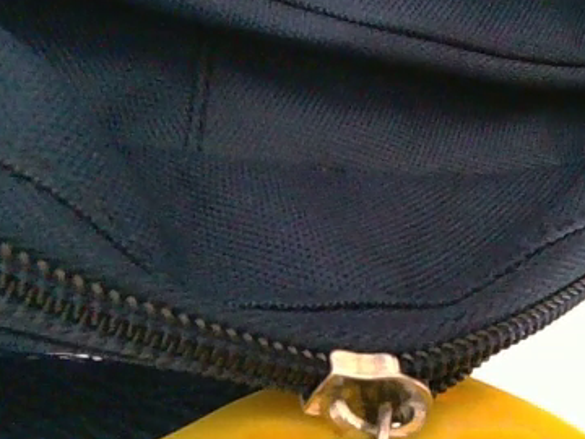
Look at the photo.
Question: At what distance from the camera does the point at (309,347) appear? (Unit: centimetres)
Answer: 7.4 cm

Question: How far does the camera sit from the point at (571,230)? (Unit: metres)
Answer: 0.090 m

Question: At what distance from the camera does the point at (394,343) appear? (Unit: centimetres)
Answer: 7.5 cm

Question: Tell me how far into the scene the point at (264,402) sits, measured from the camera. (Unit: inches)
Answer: 3.1 in

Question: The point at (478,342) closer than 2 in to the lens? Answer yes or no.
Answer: No

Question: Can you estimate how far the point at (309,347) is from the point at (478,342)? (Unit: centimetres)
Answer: 2.2 cm

